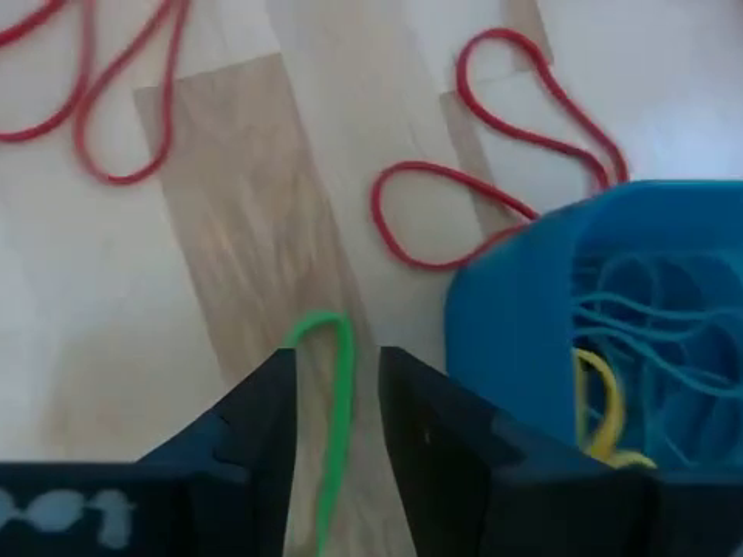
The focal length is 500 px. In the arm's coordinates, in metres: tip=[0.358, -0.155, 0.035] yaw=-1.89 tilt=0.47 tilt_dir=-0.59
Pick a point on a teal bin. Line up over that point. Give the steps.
Teal bin: at (681, 242)
Spot straight below the gripper: (313, 362)
Gap right in the image ≈ 0.109 m
Gap up in the image ≈ 0.035 m
Image right, in the arm's axes = (cos(yaw), sin(yaw)) = (cos(-1.89), sin(-1.89)) = (-0.314, -0.949)
Image up, in the arm's axes = (-sin(yaw), cos(yaw)) = (0.949, -0.314)
Move = gap right * image right + gap up * image up = 0.109 * (-0.314, -0.949) + 0.035 * (0.949, -0.314) = (-0.001, -0.114) m
New position = tip + move = (0.358, -0.155) + (-0.001, -0.114) = (0.357, -0.269) m
Length of the move = sqrt((-0.001)^2 + (-0.114)^2) = 0.114 m
Already lined up (within 0.02 m)? 0.114 >= 0.02, so no
